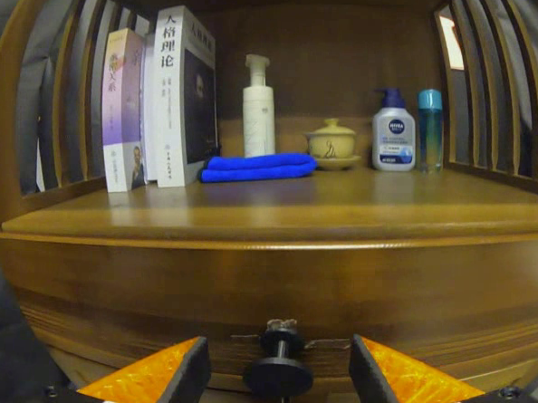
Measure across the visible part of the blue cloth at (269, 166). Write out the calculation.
Real size ≈ 13.1 cm
Opposite edges: (202, 171), (315, 164)
Apparent size = sqrt((315 - 202)^2 + (171 - 164)^2) = 113 px
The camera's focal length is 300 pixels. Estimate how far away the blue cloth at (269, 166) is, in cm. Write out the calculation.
Depth = focal length * real size / apparent size = 300 * 13.1 / 113 = 34.8 cm
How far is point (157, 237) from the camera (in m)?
0.162
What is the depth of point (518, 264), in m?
0.147
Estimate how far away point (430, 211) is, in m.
0.182
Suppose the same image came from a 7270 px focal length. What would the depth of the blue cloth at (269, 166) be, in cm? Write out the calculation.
Depth = focal length * real size / apparent size = 7270 * 13.1 / 113 = 842.8 cm
